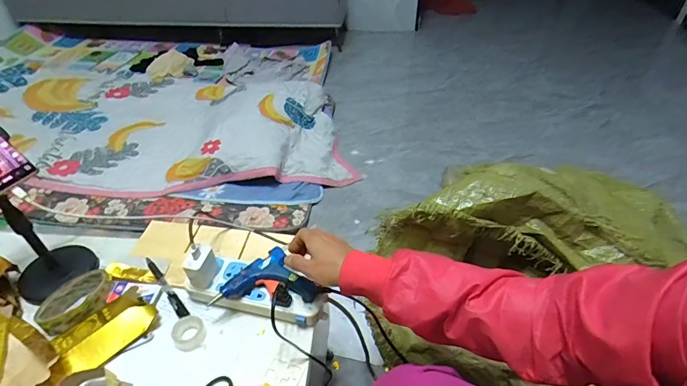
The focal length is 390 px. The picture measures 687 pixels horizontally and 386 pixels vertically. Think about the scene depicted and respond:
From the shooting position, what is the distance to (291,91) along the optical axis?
1.456m

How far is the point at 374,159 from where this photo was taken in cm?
140.9

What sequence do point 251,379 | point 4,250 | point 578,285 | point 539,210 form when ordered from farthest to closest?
point 4,250 > point 539,210 > point 251,379 > point 578,285

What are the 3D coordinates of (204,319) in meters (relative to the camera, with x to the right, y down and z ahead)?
(-0.204, 0.185, 0.576)

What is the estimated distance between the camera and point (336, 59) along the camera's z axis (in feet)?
6.829

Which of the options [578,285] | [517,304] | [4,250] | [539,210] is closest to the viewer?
[578,285]

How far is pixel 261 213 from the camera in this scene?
118.4cm

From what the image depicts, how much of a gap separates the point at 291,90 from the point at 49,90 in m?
1.072

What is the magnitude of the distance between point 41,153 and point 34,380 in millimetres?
1190

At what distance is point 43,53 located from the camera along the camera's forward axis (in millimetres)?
1929

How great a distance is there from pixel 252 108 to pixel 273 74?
57.0 centimetres

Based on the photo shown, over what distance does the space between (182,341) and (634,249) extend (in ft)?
2.188

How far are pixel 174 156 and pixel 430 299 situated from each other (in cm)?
112.7

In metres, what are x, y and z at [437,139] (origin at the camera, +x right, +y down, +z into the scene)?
(0.375, -0.216, 1.575)

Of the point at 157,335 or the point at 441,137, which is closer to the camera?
the point at 157,335

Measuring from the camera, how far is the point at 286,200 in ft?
4.050

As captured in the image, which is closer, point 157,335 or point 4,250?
point 157,335

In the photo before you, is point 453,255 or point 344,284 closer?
point 344,284

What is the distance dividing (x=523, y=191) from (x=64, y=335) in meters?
0.692

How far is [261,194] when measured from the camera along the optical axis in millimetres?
1234

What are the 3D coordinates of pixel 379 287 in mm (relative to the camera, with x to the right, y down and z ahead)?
(40, 106, 444)

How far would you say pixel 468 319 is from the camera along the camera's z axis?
15.84 inches

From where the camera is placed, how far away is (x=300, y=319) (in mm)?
556
